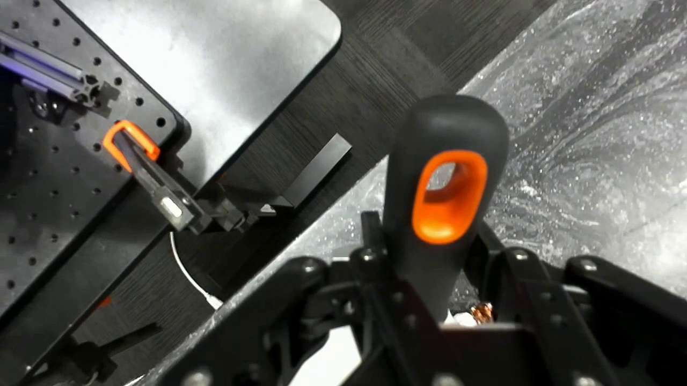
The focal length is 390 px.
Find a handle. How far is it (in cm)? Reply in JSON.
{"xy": [451, 121], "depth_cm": 11.2}
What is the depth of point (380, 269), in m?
0.119
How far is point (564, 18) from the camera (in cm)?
34.0
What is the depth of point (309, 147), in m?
1.421
